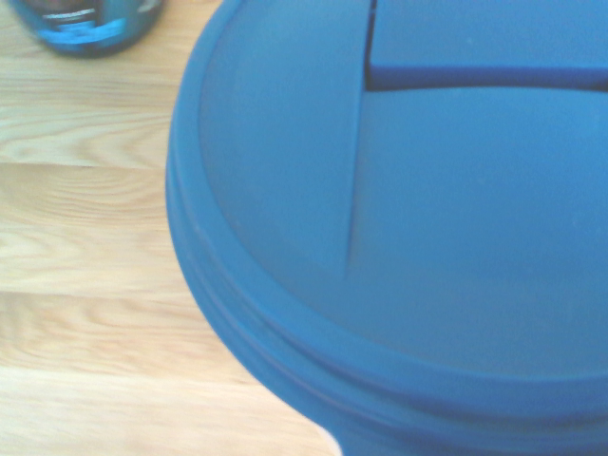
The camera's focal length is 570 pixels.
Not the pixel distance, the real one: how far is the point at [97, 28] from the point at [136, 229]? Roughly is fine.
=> About 0.17m.
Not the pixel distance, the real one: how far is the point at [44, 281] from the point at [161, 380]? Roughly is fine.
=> About 0.11m.
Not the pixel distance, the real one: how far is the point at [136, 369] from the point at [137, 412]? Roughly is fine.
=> About 0.03m.
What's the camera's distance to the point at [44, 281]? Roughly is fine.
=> About 0.40m.
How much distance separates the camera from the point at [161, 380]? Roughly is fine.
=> About 0.36m.
